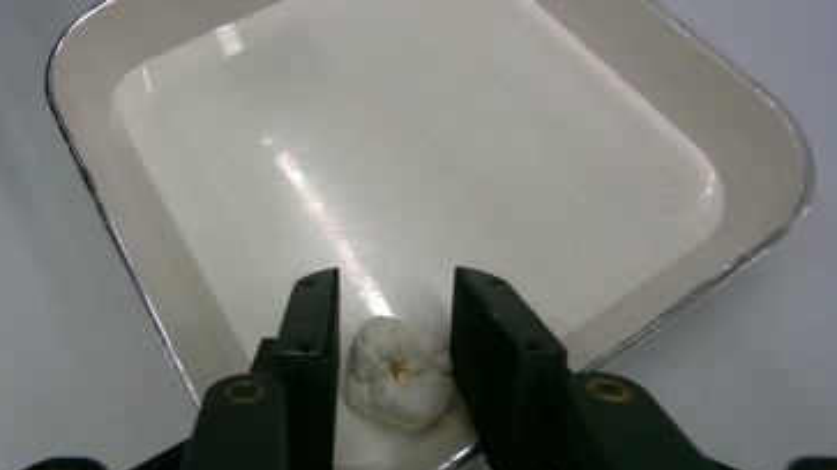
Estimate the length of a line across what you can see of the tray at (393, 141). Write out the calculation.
True size ≈ 16.0 cm
Opposite edges: (100, 210), (804, 139)
Size in the image = √((804 − 100)² + (210 − 139)²) = 708 px
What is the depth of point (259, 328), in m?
0.116
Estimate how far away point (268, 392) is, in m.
0.064
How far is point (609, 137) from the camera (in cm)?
13.6
